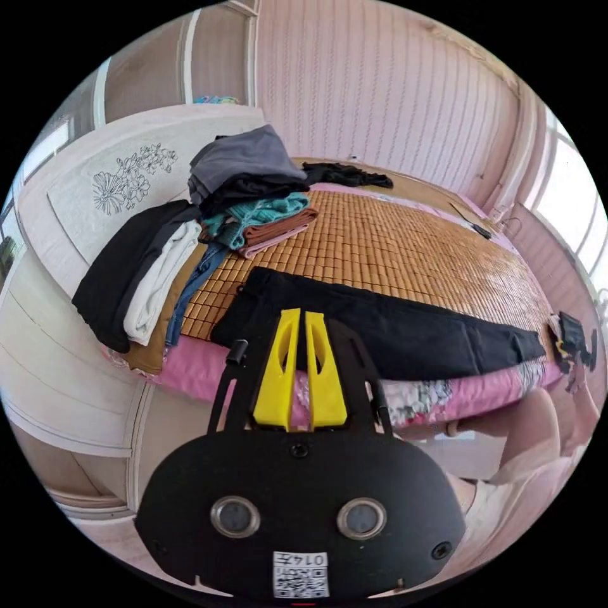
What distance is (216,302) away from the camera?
0.446 m

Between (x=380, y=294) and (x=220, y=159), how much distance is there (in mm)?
586

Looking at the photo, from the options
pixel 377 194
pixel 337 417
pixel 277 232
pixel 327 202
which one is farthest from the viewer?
pixel 377 194

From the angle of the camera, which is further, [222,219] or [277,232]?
[277,232]

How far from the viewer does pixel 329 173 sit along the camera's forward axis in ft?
3.216

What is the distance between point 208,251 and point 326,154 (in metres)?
2.055

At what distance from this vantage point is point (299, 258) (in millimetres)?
548

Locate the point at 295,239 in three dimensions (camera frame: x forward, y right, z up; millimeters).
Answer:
(608, -36, 251)

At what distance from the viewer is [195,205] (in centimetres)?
34.8

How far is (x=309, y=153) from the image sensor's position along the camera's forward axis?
160.4cm

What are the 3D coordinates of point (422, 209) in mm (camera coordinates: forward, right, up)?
(906, 762, 656)

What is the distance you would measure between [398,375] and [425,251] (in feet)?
1.866

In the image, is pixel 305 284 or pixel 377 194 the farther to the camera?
pixel 377 194

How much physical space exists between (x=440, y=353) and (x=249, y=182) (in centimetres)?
63.7

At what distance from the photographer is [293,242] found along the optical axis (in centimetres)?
60.0

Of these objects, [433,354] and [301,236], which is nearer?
[433,354]

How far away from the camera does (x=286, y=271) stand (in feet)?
1.675

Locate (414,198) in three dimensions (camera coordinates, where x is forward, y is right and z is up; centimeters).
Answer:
(102.1, 80.8, 82.5)

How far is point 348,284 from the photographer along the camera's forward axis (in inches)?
19.01

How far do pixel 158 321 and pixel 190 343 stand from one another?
0.097m

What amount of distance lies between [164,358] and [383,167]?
2.526 m

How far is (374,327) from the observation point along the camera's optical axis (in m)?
0.378

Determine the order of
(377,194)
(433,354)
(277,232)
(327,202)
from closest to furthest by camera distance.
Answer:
(433,354)
(277,232)
(327,202)
(377,194)
